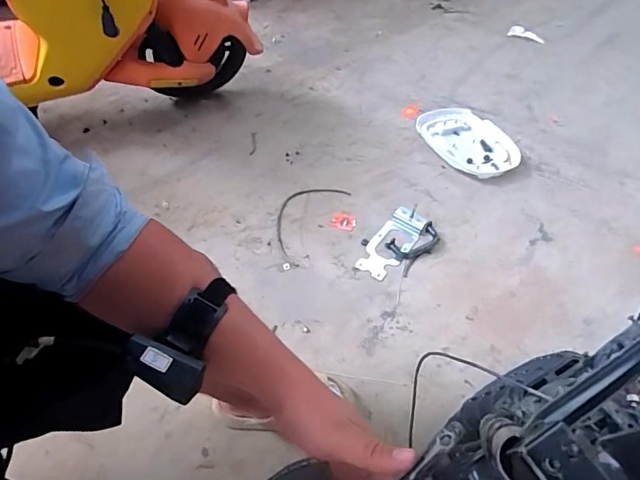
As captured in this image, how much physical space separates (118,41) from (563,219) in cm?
133.4

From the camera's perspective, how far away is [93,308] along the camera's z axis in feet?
1.290

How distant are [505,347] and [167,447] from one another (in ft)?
2.508

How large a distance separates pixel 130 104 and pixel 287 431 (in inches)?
57.39

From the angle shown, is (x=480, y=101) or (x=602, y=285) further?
(x=480, y=101)

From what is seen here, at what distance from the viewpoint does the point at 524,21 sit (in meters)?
2.145

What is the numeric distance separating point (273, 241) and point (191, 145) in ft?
1.653

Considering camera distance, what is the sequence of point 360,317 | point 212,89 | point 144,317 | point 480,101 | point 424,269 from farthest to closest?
point 480,101 → point 212,89 → point 424,269 → point 360,317 → point 144,317

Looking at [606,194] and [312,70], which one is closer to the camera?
[606,194]

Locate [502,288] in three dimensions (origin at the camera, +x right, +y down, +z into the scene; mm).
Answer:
(470, 124, 1145)

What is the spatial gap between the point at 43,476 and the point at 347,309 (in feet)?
2.253

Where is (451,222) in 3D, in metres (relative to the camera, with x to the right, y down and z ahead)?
(0.381, -0.051, 1.284)

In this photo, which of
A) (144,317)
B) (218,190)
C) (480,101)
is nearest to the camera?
(144,317)

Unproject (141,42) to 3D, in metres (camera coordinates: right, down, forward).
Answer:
(-0.524, -0.579, 1.275)

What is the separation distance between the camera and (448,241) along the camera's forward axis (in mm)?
1231

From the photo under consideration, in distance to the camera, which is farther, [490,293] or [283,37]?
[283,37]

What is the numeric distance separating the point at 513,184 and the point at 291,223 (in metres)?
0.732

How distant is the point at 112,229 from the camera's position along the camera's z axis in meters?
0.377

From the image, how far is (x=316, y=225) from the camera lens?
1.232 metres

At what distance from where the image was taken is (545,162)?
150.4 centimetres

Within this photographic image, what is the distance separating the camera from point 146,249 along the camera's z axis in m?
0.389

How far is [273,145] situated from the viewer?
1.426m

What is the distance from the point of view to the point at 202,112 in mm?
1519
